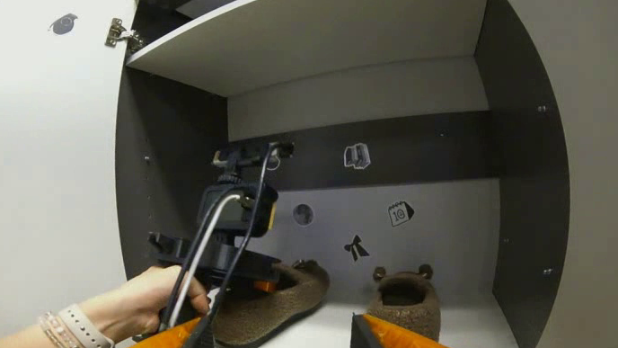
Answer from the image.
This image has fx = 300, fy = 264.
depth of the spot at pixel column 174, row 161 0.443 m.
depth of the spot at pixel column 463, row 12 0.277 m.
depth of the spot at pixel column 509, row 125 0.298 m.
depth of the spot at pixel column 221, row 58 0.408 m.
